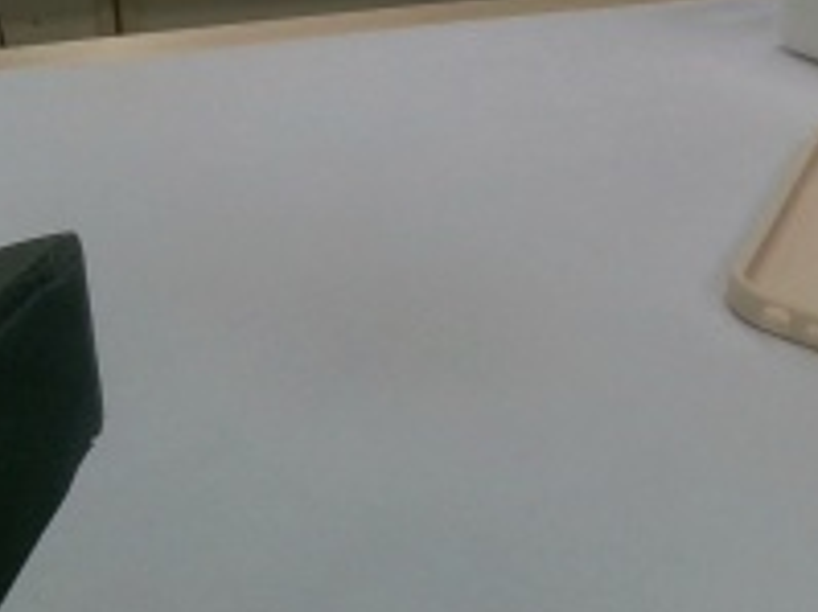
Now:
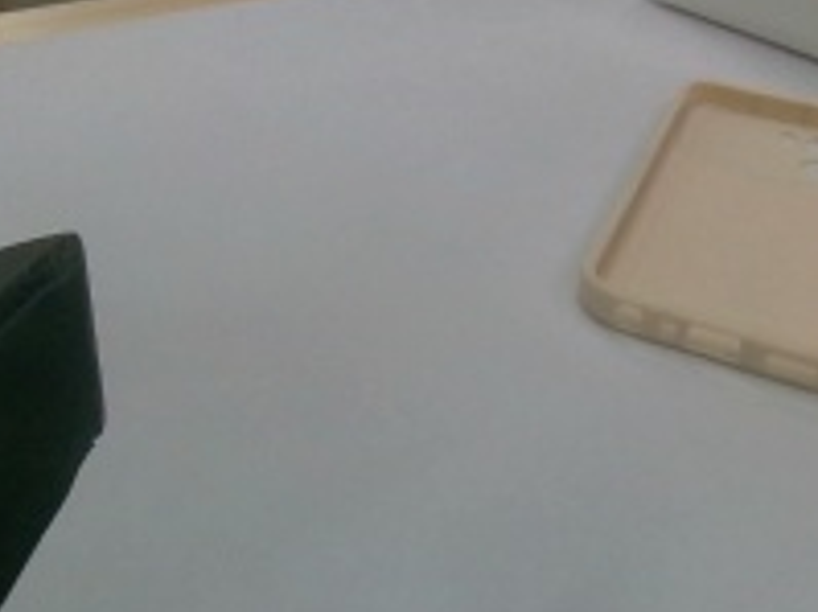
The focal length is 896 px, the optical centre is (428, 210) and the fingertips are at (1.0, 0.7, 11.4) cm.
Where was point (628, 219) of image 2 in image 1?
[770, 237]
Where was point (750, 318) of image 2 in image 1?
out of view
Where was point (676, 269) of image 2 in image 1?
out of view
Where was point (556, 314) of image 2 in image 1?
[703, 316]
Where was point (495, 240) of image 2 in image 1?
[642, 247]
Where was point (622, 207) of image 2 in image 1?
[766, 225]
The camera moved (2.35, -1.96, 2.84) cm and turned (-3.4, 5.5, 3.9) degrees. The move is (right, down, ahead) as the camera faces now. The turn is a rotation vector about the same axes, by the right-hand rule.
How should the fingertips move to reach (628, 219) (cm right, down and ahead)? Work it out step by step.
In image 1: (770, 237)
Lens distortion: small
Corrected for the turn = (770, 237) rotated by (3.4, -5.5, -3.9) degrees = (674, 164)
Disparity in y = 164 - 219 = -55 px
Pixels from centre = 164 - 210 = -46 px
Depth = (focal length * move down - pixels from centre * move ahead) / disparity = (896 * (-1.96) - (-46) * 2.84) / (-55) = (-1756.16 - (-130.64)) / (-55) = -1625.52 / (-55) = 29.6 cm
Right of the camera = (x - centre x) * depth / focal length = (628 - 428) * 29.6 / 896 = 6.6 cm
Down from the camera = (y - centre y) * depth / focal length = (219 - 210) * 29.6 / 896 = 0.3 cm
Offset = (right, down, depth) - fingertips = (6.6, 0.3, 29.6) - (1.0, 0.7, 11.4) = (5.6, -0.4, 18.2) cm
Between the fingers? no
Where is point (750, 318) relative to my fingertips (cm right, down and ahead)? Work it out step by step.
In image 1: out of view, so can't triangulate
Depth ≈ 25.6 cm
Right of the camera = (x - centre x) * depth / focal length = (750 - 428) * 25.6 / 896 = 9.2 cm
Down from the camera = (y - centre y) * depth / focal length = (318 - 210) * 25.6 / 896 = 3.1 cm
Offset = (right, down, depth) - fingertips = (9.2, 3.1, 25.6) - (1.0, 0.7, 11.4) = (8.2, 2.4, 14.2) cm
Between the fingers? no
